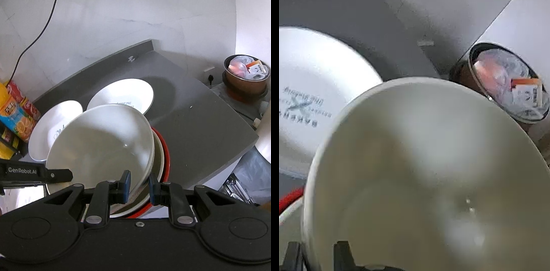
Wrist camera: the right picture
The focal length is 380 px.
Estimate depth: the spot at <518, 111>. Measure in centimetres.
81.7 cm

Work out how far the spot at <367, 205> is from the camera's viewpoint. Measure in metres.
0.210 m

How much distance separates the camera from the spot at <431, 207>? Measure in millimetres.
233 mm

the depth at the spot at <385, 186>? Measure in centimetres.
22.0 cm

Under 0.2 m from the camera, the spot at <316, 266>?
yes

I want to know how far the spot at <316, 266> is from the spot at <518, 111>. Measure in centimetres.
74.9 cm

